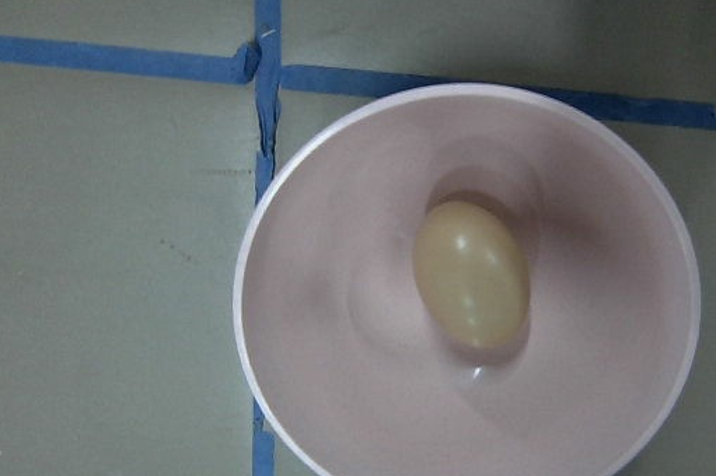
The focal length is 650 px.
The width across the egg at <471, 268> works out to 4.2 centimeters.
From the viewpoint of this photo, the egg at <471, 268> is 23.9 centimeters away.
